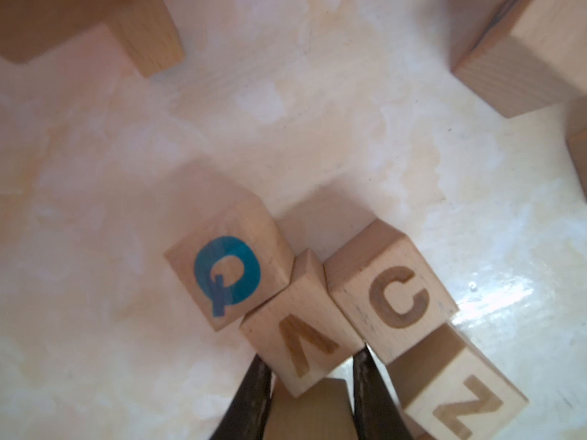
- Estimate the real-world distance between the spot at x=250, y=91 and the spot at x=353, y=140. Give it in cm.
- About 4.5cm
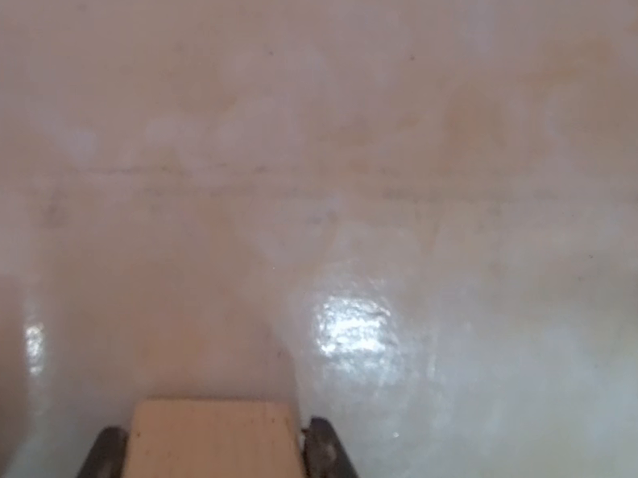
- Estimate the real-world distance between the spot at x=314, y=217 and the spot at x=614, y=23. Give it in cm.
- About 6.2cm
